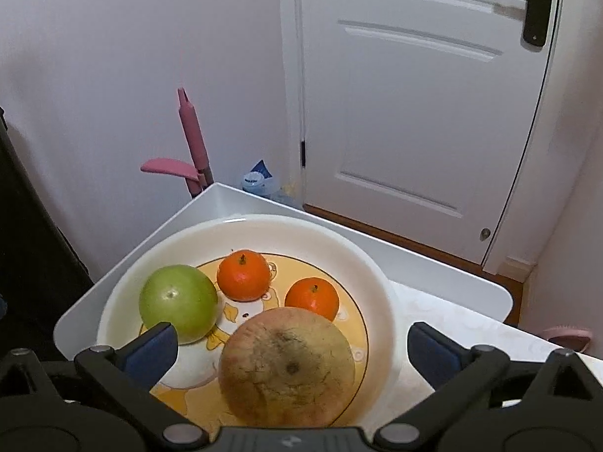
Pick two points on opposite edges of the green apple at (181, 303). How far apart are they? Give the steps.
Physical size: about 5.4 cm
Edges: (141, 287), (217, 318)
Size in the image = sqrt((217 - 141)^2 + (318 - 287)^2) = 82 px
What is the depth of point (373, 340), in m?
0.24
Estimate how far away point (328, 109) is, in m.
1.22
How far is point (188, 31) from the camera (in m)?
0.78
